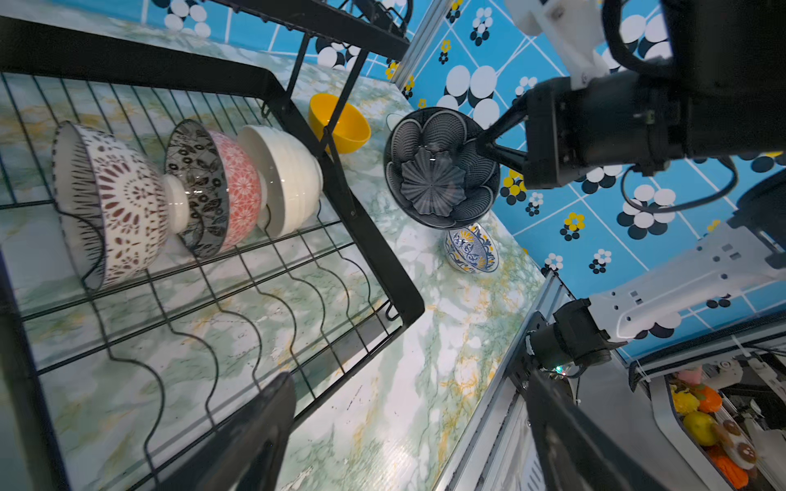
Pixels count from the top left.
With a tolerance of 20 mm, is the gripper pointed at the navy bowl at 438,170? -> no
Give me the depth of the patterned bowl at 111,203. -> It's 174 mm away.
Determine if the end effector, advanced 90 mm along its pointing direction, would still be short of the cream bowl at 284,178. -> yes
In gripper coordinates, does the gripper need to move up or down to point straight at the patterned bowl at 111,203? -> Move the gripper up.
